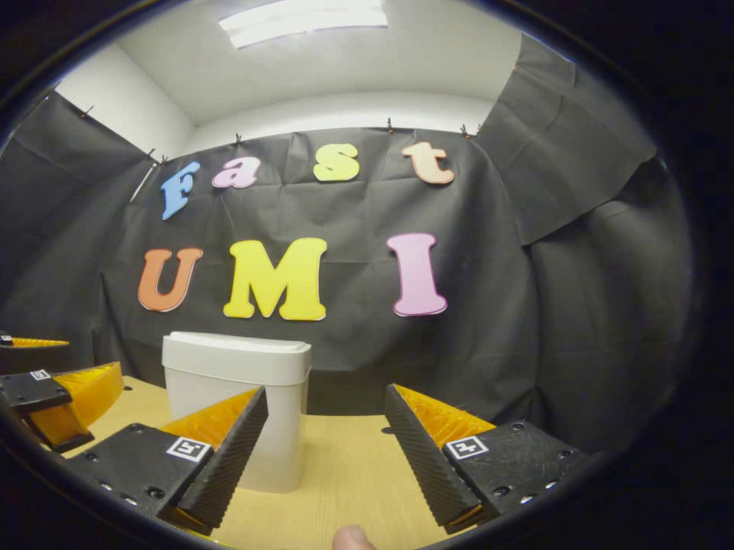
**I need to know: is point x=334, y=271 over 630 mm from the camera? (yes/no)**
yes

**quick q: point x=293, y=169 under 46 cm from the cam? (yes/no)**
no

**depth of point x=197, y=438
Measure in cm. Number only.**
6.2

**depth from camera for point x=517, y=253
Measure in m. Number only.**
0.777

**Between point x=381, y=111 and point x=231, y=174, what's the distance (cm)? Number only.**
132.4

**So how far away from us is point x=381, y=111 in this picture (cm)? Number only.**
150.3

